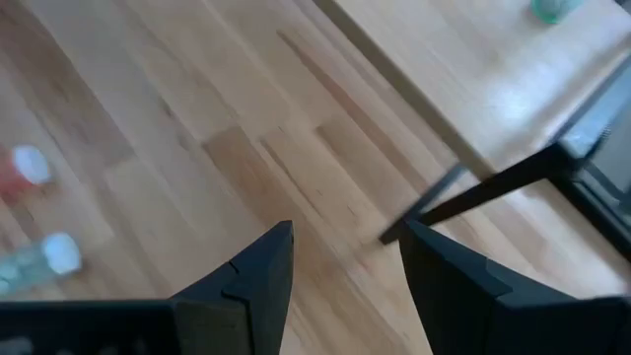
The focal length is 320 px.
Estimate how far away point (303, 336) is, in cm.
23.6
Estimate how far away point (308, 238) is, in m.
0.263
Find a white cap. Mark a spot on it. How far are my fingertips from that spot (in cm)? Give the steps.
Where the fingertips would meet: pixel (353, 232), depth ≈ 10.9 cm
White cap: pixel (60, 248), depth ≈ 20.6 cm
Ahead = object depth - fingertip depth = 20.6 - 10.9 = 9.7 cm
Right of the fingertips ≈ -18.2 cm
Down from the fingertips ≈ 2.7 cm
Straight-line distance = sqrt(ahead^2 + right^2 + down^2) = sqrt(9.7^2 + (-18.2)^2 + 2.7^2) = 20.8 cm
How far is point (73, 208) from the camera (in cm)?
22.9
